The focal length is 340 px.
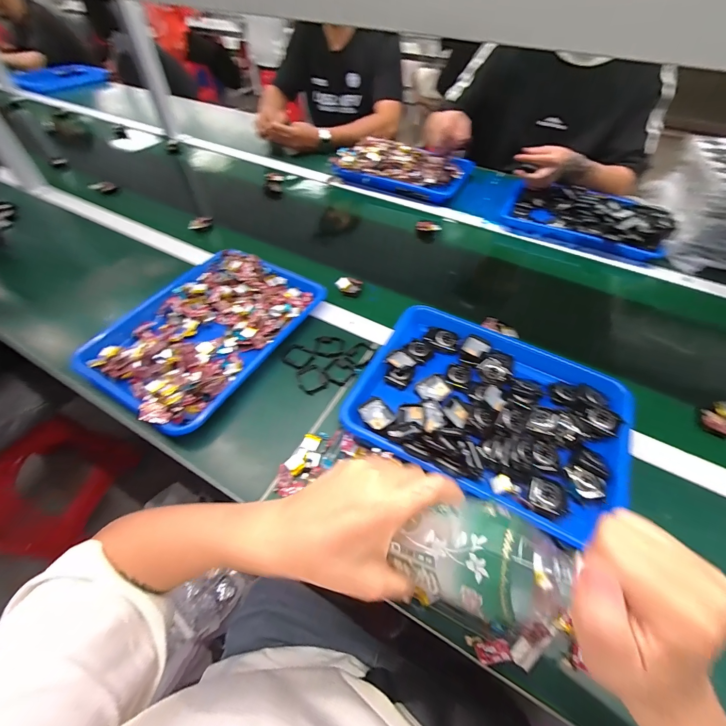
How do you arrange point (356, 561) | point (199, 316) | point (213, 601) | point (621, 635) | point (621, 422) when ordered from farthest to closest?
point (213, 601) > point (199, 316) > point (621, 422) > point (356, 561) > point (621, 635)

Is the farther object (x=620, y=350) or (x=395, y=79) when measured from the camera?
(x=395, y=79)

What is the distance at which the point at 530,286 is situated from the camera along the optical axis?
3.663 ft

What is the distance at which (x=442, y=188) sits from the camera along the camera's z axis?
84.6 cm

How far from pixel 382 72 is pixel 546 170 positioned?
2.204ft

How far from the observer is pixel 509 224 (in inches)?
29.78

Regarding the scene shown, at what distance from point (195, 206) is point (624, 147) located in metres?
1.459

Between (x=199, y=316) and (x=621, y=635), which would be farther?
(x=199, y=316)

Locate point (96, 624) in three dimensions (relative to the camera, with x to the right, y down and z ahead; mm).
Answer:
(-182, 179, 229)

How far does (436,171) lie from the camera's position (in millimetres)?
900

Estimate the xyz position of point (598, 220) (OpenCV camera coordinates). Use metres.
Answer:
(0.509, -0.309, 0.728)

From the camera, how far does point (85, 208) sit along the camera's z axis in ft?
2.958

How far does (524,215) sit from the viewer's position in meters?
0.783

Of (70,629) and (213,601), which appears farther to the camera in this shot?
(213,601)

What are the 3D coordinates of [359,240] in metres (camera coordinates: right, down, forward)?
(-0.018, -0.623, 1.709)

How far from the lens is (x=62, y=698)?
191 mm

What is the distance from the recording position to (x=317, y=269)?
1.865m

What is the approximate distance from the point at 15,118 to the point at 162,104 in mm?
1479

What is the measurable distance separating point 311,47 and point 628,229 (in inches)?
46.19

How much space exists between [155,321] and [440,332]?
1.562 feet

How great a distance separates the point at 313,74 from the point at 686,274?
1304 millimetres

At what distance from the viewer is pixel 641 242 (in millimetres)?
684

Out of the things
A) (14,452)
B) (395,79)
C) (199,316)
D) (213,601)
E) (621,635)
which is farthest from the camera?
(395,79)
